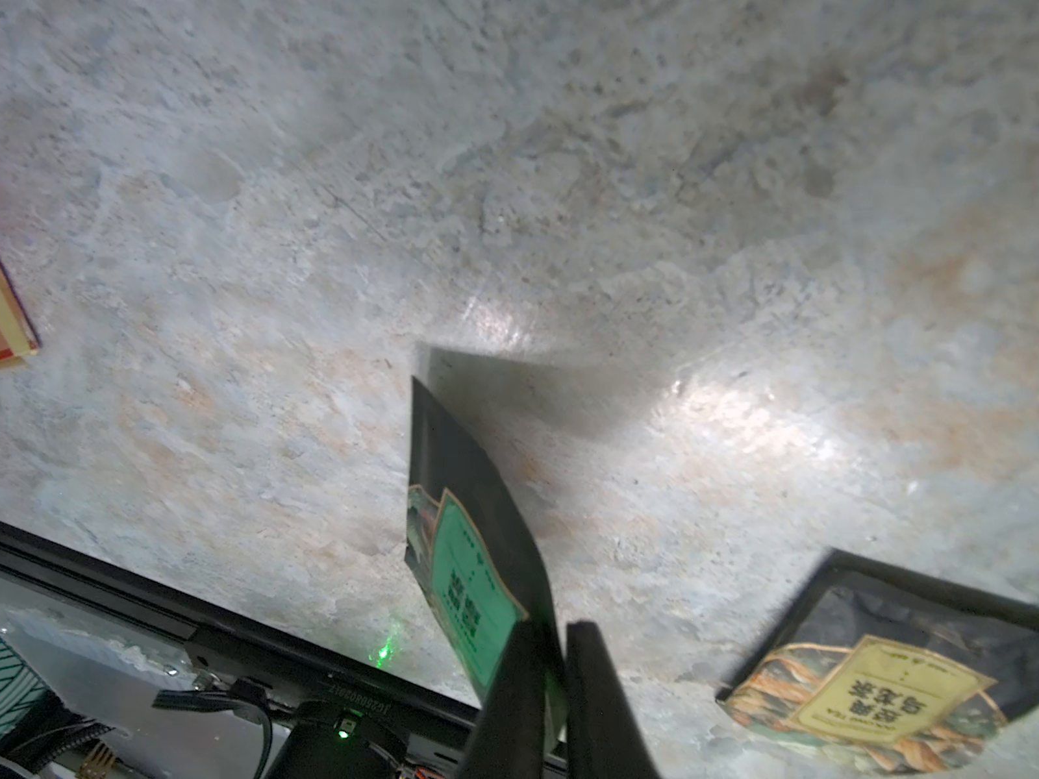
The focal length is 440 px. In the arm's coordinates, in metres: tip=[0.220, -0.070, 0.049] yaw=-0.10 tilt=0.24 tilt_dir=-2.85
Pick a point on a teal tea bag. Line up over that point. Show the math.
Teal tea bag: pixel (471, 579)
Going straight down, the gripper lands at: (585, 497)
Offset right in the picture ≈ -0.022 m
Offset up in the picture ≈ 0.003 m
Picture right, in the arm's axes = (cos(yaw), sin(yaw)) = (cos(-0.10), sin(-0.10)) = (0.995, -0.100)
Picture up, in the arm's axes = (-sin(yaw), cos(yaw)) = (0.100, 0.995)
Move = offset right * picture right + offset up * picture up = -0.022 * (0.995, -0.100) + 0.003 * (0.100, 0.995) = (-0.022, 0.005) m
Goal = tip + move = (0.220, -0.070) + (-0.022, 0.005) = (0.198, -0.065) m
Length of the move = sqrt((-0.022)^2 + 0.005^2) = 0.023 m
Already lined up (within 0.02 m)? 0.023 >= 0.02, so no
